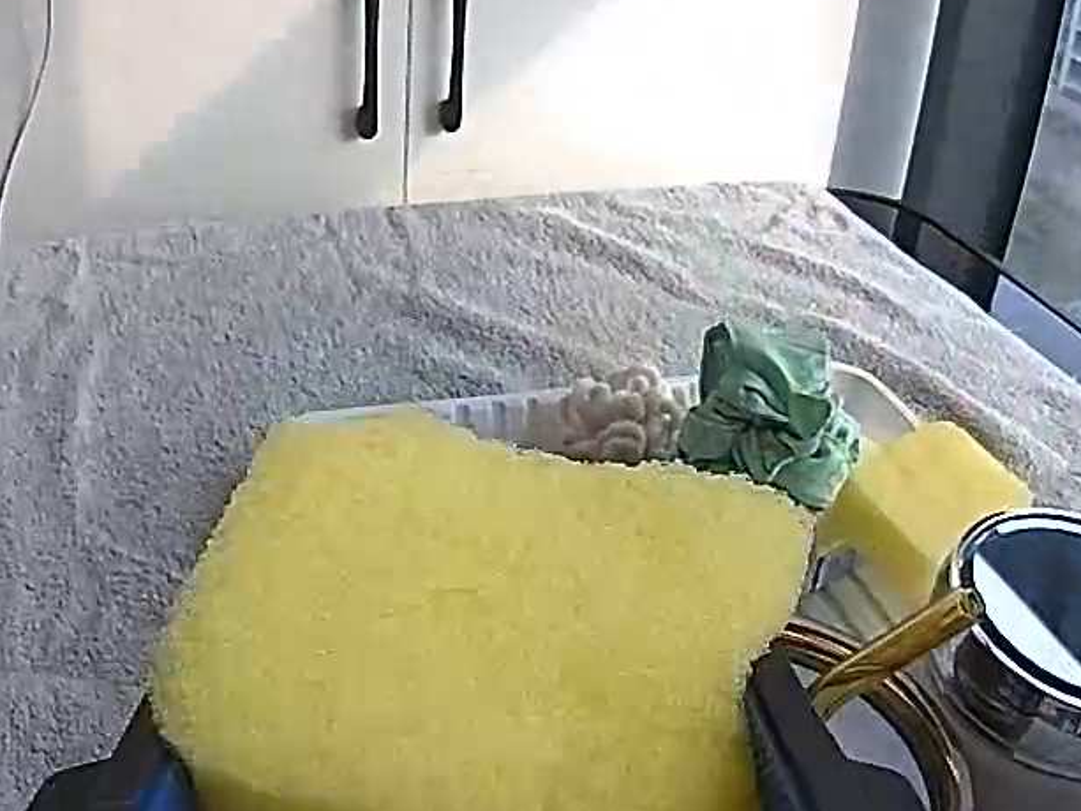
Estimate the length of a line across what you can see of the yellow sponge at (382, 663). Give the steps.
Physical span ≈ 5.8 cm
Edge pixels: (172, 621), (744, 736)
Span in pixels = √((744 - 172)² + (736 - 621)²) = 583 px
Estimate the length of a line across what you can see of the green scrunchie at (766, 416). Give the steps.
Physical span ≈ 6.0 cm
Edge pixels: (700, 389), (860, 437)
Span in pixels = √((860 - 700)² + (437 - 389)²) = 167 px
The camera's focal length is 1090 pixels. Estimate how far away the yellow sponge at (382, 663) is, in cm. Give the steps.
Distance = focal length · physical span / span in pixels = 1090 · 5.8 / 583 = 10.8 cm
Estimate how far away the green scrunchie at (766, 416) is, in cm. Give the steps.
Distance = focal length · physical span / span in pixels = 1090 · 6.0 / 167 = 39.2 cm
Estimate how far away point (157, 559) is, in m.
0.394
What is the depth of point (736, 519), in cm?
12.3
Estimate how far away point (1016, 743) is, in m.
0.212
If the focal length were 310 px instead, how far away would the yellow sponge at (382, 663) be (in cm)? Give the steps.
Distance = focal length · physical span / span in pixels = 310 · 5.8 / 583 = 3.1 cm
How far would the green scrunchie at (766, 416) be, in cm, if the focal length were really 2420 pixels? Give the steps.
Distance = focal length · physical span / span in pixels = 2420 · 6.0 / 167 = 86.9 cm
